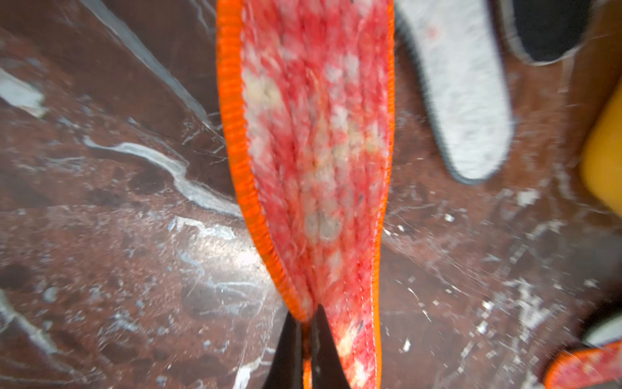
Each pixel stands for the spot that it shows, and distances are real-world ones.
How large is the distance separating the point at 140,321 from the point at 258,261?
0.079 metres

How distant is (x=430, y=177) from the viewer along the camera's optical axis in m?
0.158

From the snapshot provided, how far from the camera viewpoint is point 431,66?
0.132 metres

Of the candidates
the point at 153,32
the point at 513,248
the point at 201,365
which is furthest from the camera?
the point at 513,248

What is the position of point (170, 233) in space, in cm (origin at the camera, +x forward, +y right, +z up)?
(12.7, -8.1, -2.2)

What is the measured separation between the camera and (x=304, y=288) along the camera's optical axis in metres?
0.079

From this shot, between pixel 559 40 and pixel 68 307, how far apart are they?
13.31 inches

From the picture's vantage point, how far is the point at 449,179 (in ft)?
0.532

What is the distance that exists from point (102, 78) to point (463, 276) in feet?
0.899

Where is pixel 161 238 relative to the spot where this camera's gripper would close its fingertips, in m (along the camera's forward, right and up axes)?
(0.031, -0.086, 0.026)

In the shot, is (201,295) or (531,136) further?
(531,136)

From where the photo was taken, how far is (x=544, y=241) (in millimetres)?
202

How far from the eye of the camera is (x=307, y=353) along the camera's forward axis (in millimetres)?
79

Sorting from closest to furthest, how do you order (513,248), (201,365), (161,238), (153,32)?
(153,32) → (161,238) → (201,365) → (513,248)

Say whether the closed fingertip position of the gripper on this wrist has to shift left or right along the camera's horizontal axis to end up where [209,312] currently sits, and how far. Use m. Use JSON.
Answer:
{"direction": "left", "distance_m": 0.066}

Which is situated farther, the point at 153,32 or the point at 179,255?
the point at 179,255

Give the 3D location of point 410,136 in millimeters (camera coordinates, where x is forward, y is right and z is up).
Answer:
(147, 68, 36)

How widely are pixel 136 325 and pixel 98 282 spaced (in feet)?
0.111

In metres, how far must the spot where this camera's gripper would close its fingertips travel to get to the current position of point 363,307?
0.028

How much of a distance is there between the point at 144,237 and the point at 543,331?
38.6 cm

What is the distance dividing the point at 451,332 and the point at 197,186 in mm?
245

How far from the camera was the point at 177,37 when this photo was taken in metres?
0.106

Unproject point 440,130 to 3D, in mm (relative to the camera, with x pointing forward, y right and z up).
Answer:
(144, 86, 39)

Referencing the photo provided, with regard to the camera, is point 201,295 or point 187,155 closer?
point 187,155

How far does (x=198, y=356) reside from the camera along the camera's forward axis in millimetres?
150

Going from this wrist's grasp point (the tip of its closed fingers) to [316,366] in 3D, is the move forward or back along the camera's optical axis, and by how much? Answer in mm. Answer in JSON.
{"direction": "back", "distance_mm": 32}

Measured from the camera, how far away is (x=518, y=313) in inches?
8.64
